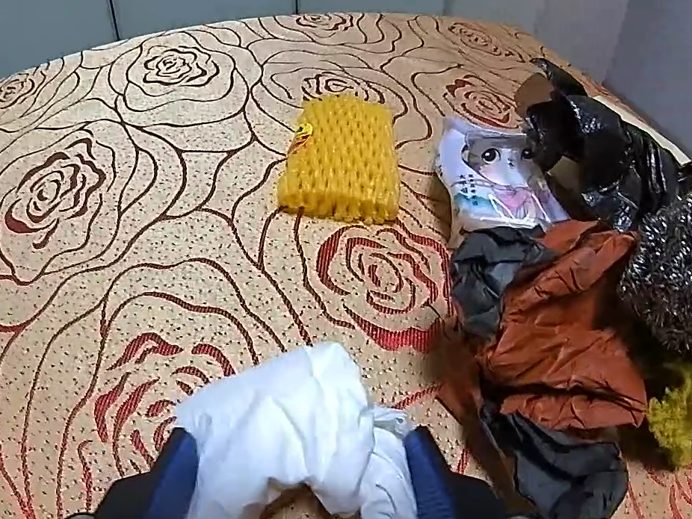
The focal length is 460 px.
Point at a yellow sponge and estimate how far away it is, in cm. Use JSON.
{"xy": [340, 172], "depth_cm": 17.8}
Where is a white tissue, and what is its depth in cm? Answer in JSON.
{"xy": [273, 428], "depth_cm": 11.0}
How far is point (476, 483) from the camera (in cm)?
9.2
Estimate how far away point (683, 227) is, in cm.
9.0
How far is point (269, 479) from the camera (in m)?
0.107
